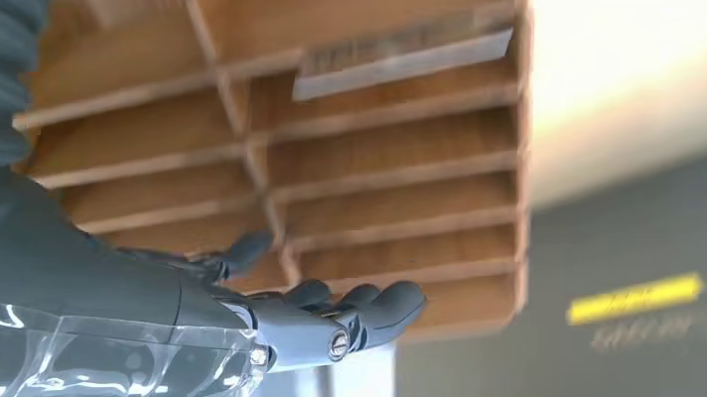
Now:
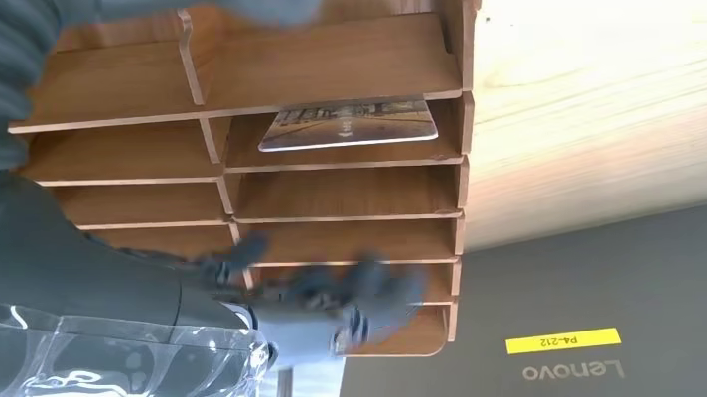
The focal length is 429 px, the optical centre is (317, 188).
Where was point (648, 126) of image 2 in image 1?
out of view
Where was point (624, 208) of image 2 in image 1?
[682, 150]
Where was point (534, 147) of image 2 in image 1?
[579, 92]
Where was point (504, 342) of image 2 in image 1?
[567, 309]
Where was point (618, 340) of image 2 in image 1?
[699, 293]
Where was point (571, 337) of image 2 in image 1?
[645, 292]
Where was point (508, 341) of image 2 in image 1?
[572, 308]
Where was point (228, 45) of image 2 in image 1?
[238, 3]
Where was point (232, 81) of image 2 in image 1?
[249, 38]
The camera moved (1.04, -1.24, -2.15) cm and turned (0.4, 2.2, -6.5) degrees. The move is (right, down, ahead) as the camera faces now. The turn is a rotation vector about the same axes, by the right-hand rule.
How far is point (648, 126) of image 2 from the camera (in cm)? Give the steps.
Same point in image 1: out of view, so can't triangulate
Estimated depth: about 28.7 cm
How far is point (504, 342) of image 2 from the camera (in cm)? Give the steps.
Same point in image 1: (567, 309)
Lens distortion: small
With the camera's turn undone = (567, 309) rotated by (-0.4, -2.2, 6.5) degrees = (531, 336)
Parallax in x = 531 - 504 = 27 px
Pixels from centre = 531 - 317 = 214 px
Depth = (focal length * move right - pixels from centre * move ahead) / parallax = (429 * 1.04 - 214 * (-2.15)) / 27 = (446.16 - (-460.1)) / 27 = 906.26 / 27 = 33.6 cm
